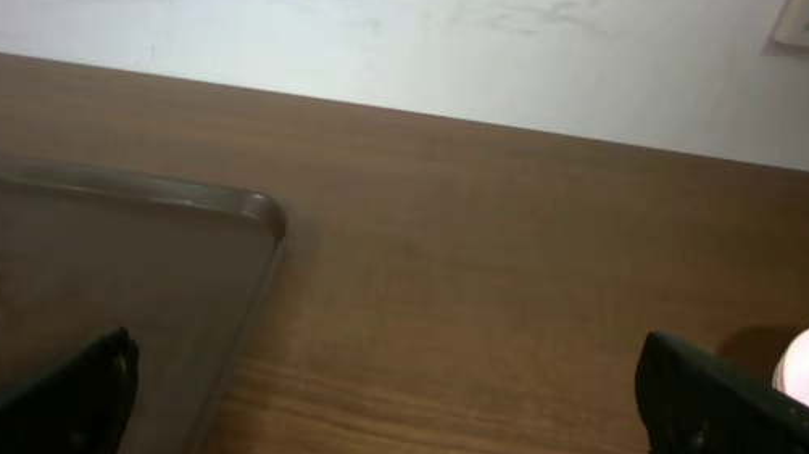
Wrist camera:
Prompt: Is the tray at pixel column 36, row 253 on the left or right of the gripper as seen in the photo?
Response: Left

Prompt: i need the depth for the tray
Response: 13.8 inches

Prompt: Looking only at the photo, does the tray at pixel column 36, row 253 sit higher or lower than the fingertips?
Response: Higher

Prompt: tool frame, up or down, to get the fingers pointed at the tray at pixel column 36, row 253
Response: Down

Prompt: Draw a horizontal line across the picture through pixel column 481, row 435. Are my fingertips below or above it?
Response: Above

